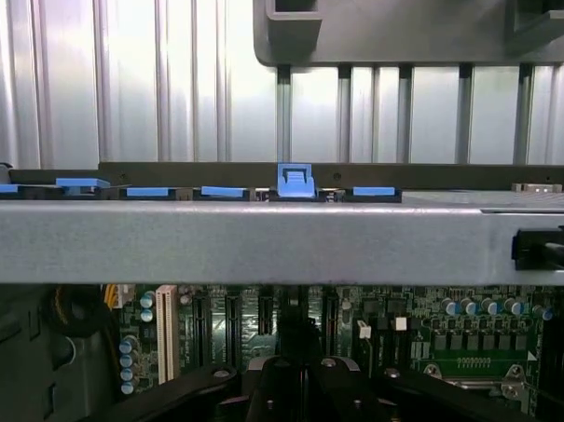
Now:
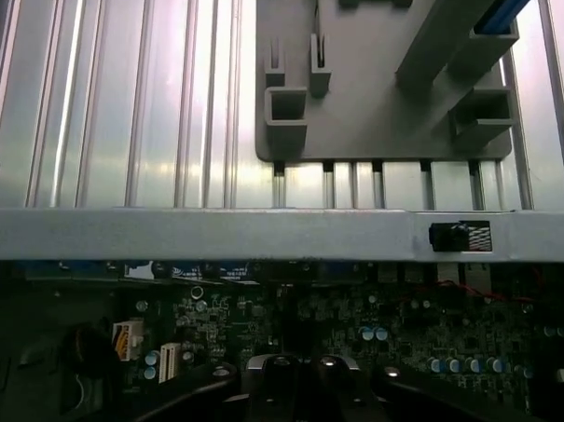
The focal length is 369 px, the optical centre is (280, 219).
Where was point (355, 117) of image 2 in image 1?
[383, 4]
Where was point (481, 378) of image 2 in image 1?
[496, 318]
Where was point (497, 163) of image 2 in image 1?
[555, 69]
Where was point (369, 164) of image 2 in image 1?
[396, 69]
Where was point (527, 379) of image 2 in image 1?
[544, 320]
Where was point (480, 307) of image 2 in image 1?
hidden
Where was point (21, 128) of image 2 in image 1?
out of view
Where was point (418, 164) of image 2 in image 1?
[456, 68]
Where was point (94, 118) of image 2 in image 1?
[41, 4]
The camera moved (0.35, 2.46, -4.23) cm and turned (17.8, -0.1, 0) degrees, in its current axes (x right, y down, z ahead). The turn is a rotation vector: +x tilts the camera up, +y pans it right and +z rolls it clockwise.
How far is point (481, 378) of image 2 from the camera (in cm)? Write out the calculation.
Same point in image 1: (496, 318)
Lens distortion: small
With the camera's turn undone = (496, 318) rotated by (-17.8, 0.1, 0) degrees = (529, 457)
Disparity in y = 457 - 378 = 79 px
Pixels from centre = 457 - 219 = 238 px
Depth = (focal length × move down - pixels from centre × move ahead) / disparity = (369 × 2.46 - 238 × (-4.23)) / 79 = (907.74 - (-1006.74)) / 79 = 1914.48 / 79 = 24.2 cm
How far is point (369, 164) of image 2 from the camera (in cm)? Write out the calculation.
Same point in image 1: (396, 69)
Lens distortion: small
With the camera's turn undone = (396, 69) rotated by (-17.8, 0.1, 0) degrees = (388, 191)
Disparity in y = 191 - 164 = 27 px
Pixels from centre = 191 - 219 = -28 px
Depth = (focal length × move down - pixels from centre × move ahead) / disparity = (369 × 2.46 - (-28) × (-4.23)) / 27 = (907.74 - 118.44) / 27 = 789.3 / 27 = 29.2 cm
